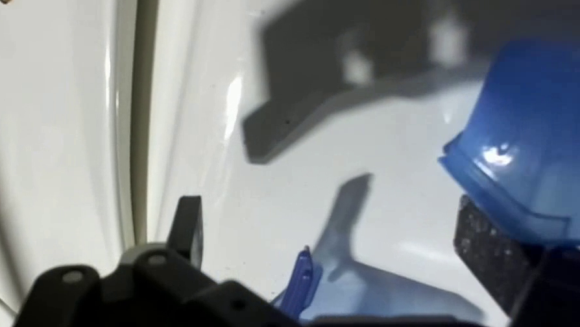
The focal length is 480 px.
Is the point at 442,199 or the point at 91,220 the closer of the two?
the point at 442,199

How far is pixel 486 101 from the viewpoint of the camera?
164 millimetres

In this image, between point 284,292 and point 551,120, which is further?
point 284,292

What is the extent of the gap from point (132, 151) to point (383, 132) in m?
0.11

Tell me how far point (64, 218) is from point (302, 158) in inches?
5.49

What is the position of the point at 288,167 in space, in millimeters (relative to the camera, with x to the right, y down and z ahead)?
(-1, 2, 190)

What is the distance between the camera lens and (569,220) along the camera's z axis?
15.6 centimetres

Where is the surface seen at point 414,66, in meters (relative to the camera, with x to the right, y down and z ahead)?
(0.042, -0.033, 0.165)

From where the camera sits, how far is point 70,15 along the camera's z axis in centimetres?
17.8

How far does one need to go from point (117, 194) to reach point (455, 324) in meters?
0.16

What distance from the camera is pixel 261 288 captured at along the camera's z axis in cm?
22.6

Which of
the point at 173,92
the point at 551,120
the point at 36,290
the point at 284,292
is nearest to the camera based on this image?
the point at 36,290

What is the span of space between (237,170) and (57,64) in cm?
9.0

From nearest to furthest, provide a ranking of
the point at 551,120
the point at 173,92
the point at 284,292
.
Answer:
the point at 551,120, the point at 173,92, the point at 284,292

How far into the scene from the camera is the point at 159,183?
21.0 centimetres

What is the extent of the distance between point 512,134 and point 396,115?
0.122 feet

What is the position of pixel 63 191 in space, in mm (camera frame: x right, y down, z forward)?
(-116, 14, 233)

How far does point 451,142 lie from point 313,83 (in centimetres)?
5.5

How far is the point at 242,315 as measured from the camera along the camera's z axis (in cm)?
8.8

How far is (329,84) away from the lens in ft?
0.56

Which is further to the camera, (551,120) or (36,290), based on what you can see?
(551,120)

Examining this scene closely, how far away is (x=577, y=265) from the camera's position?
119 millimetres

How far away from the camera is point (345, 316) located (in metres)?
0.10
